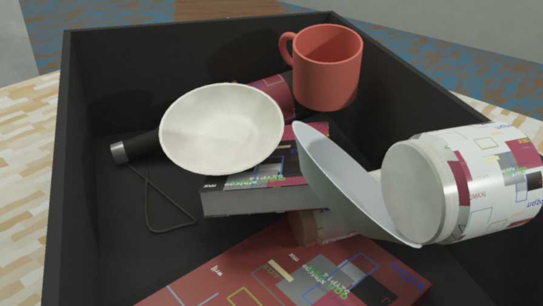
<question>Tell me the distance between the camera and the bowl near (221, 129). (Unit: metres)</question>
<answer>0.527 m.</answer>
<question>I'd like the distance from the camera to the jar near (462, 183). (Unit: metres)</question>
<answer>0.316 m.</answer>
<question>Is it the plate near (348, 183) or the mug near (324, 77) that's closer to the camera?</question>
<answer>The plate.</answer>
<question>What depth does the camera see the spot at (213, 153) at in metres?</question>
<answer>0.504 m.</answer>
